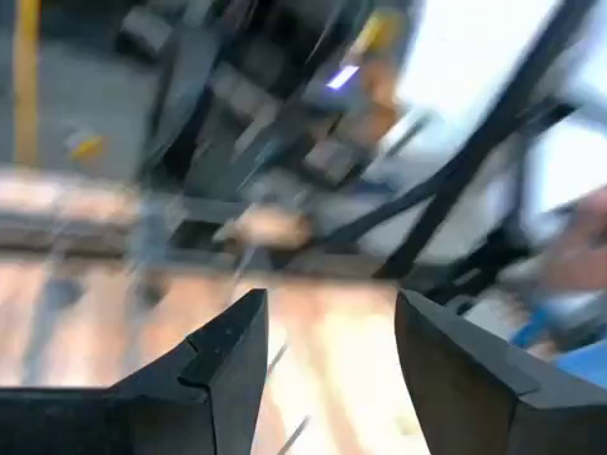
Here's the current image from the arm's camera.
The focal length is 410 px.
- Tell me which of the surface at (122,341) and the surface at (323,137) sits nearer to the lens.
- The surface at (323,137)
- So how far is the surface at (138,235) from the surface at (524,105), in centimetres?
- Approx. 57.4 centimetres
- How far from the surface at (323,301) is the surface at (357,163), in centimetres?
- Approx. 37.3 centimetres
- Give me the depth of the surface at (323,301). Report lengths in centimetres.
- Approx. 62.3 centimetres
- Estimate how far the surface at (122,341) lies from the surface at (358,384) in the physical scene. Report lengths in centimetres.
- Approx. 29.4 centimetres
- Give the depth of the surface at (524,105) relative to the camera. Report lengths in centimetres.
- Approx. 58.2 centimetres
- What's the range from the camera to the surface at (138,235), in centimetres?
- Approx. 57.4 centimetres
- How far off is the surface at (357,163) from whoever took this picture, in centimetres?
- Approx. 28.4 centimetres
